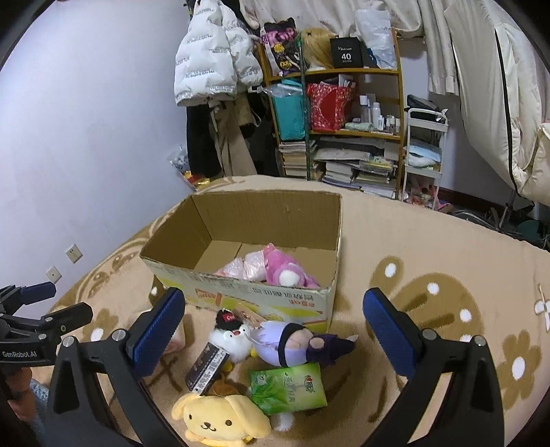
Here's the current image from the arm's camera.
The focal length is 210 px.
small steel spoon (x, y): not found
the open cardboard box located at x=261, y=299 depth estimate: 0.202 m
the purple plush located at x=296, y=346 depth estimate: 0.177 m
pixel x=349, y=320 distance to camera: 0.239 m
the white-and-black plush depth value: 0.219 m
